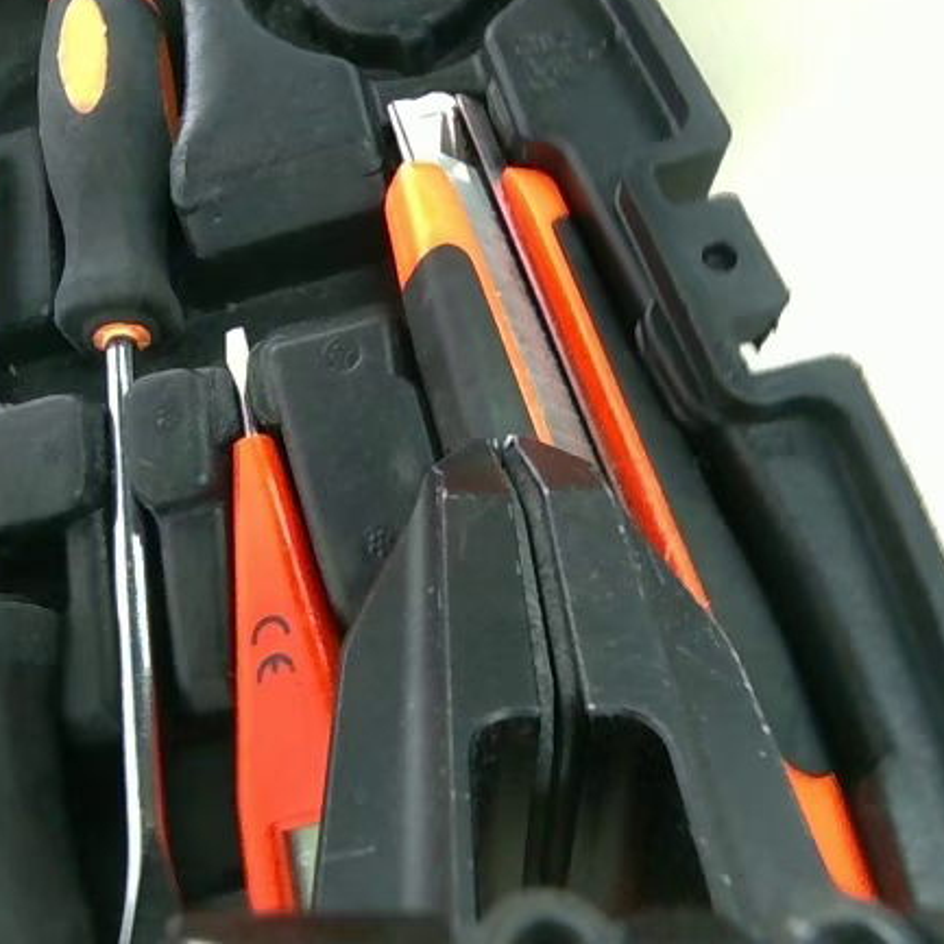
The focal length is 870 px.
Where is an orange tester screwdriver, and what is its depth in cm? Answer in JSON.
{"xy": [288, 644], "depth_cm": 10.8}
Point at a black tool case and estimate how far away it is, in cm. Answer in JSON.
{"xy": [312, 11], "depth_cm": 16.4}
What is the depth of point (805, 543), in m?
0.105
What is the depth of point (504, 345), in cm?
11.3
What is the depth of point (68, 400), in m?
0.128
